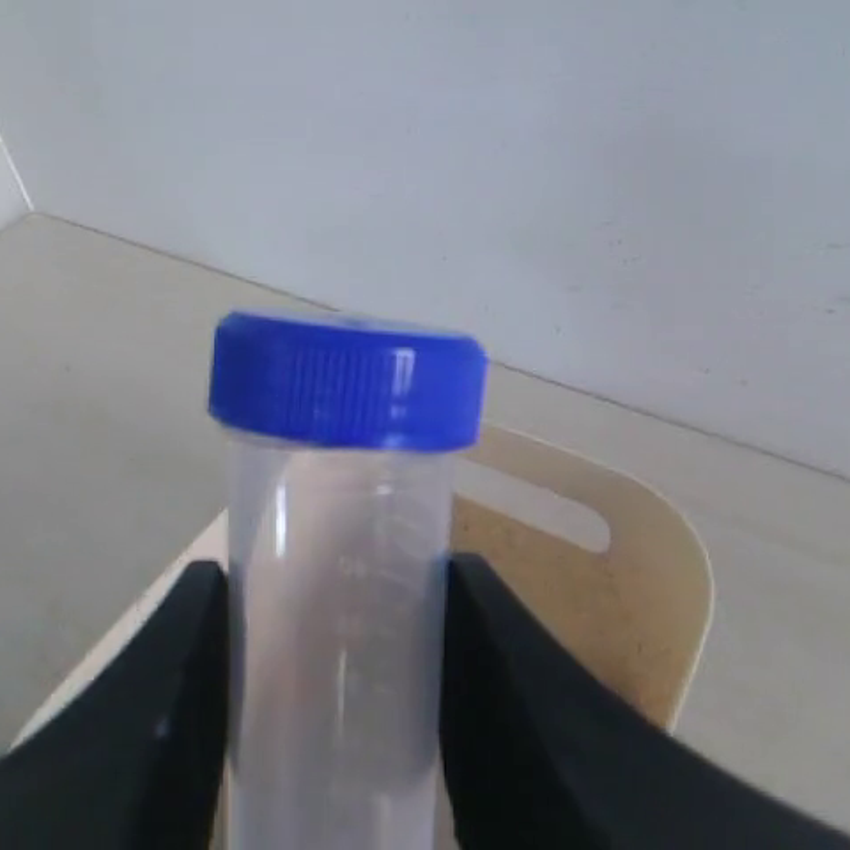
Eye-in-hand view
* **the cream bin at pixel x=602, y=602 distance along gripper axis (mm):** 228
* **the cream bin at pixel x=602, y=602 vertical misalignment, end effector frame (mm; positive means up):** -152
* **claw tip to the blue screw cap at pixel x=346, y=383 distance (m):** 0.041
